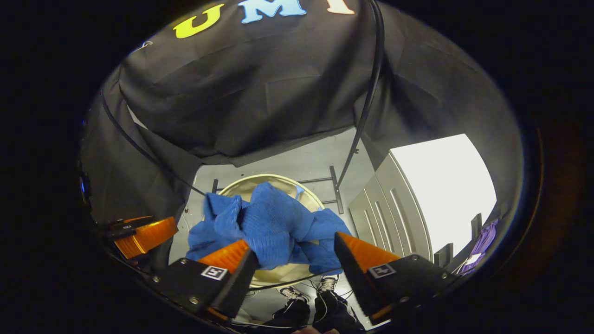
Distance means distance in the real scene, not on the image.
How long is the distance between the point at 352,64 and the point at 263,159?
0.960m

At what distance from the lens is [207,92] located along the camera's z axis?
61.3 cm

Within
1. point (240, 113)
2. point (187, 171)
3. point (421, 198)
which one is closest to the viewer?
point (421, 198)

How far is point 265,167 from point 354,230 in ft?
2.423

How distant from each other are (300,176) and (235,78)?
792mm

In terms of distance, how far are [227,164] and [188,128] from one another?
0.431 metres

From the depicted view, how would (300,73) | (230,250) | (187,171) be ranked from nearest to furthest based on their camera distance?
1. (230,250)
2. (300,73)
3. (187,171)

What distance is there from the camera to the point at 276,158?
1.047 meters

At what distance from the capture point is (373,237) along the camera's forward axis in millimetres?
494

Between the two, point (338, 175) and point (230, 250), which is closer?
point (230, 250)

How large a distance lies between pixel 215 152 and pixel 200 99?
503 mm

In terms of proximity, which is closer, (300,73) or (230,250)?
(230,250)

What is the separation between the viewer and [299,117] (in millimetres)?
927

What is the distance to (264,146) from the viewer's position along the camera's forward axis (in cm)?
103.6

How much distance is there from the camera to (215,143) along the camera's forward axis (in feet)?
3.079

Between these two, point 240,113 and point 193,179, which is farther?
point 193,179

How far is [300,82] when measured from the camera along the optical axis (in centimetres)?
72.3

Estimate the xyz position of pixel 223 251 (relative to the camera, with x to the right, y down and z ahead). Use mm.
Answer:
(-64, 79, 100)

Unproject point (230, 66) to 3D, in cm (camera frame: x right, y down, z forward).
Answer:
(-35.3, -62.2, 53.6)

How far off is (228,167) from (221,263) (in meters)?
1.056

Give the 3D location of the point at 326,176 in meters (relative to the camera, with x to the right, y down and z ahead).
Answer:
(0.185, 0.039, 0.970)

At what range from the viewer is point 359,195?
0.611m

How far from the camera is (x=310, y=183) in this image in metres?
0.947
